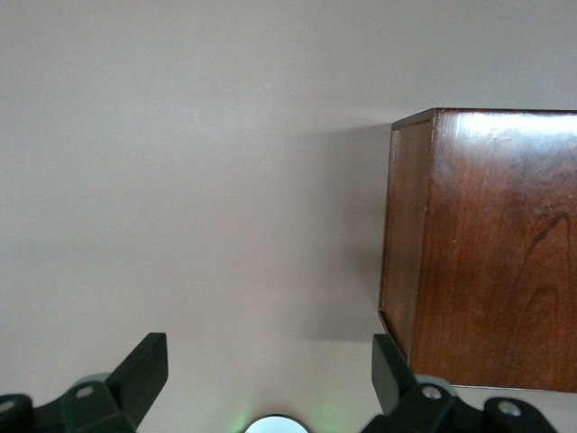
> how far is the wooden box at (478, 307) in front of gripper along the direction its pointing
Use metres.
0.258 m from the fingertips.
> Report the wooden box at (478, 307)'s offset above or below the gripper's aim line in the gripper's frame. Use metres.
It's 0.067 m down in the gripper's frame.
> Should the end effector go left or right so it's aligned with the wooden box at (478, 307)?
Hmm, right.
